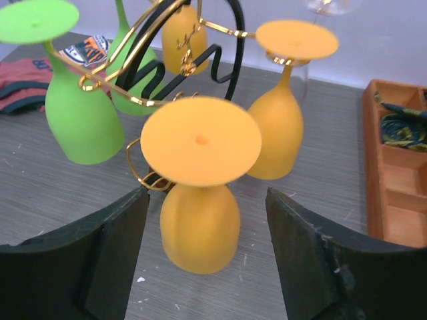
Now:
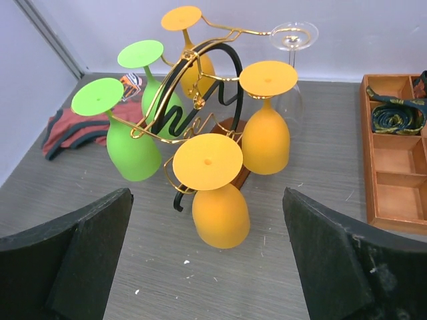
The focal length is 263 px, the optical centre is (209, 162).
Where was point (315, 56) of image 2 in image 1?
hidden
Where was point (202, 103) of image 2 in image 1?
[192, 69]
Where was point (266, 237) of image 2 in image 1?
[247, 255]
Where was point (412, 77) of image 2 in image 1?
[423, 90]
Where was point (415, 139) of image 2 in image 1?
[425, 157]
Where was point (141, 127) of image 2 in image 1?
[98, 76]
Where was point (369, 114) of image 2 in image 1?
[377, 122]
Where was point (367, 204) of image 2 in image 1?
[369, 226]
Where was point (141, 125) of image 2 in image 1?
[99, 74]
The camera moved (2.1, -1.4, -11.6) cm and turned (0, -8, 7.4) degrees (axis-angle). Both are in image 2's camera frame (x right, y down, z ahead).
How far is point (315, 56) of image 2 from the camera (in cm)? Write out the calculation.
Same point in image 1: hidden, so can't triangulate
Depth ≈ 64.6 cm
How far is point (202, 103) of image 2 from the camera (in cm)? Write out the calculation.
Same point in image 1: (192, 69)
Lens distortion: small
With the camera's turn undone = (192, 69) rotated by (0, 8, -7.4) degrees = (217, 70)
Disparity in y = 70 − 103 = -33 px
Pixels from centre = 70 − 162 = -92 px
Depth = (focal length × move down − pixels from centre × move ahead) ÷ disparity = (263 × (-1.4) − (-92) × (-11.6)) ÷ (-33) = (-368.2 − 1067.2) ÷ (-33) = -1435.4 ÷ (-33) = 43.5 cm
